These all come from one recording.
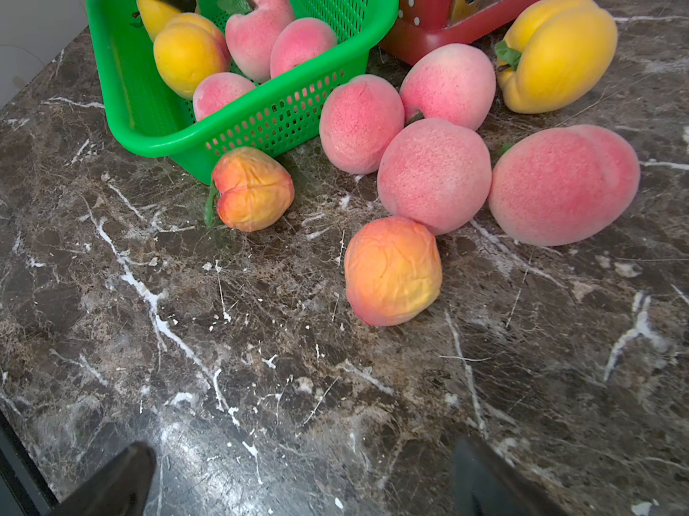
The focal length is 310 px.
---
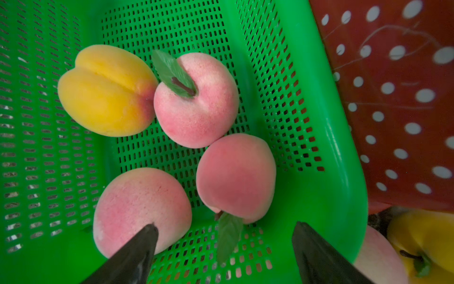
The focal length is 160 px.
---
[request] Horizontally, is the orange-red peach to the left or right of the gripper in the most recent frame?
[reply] Left.
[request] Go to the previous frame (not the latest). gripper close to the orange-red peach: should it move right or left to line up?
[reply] Right.
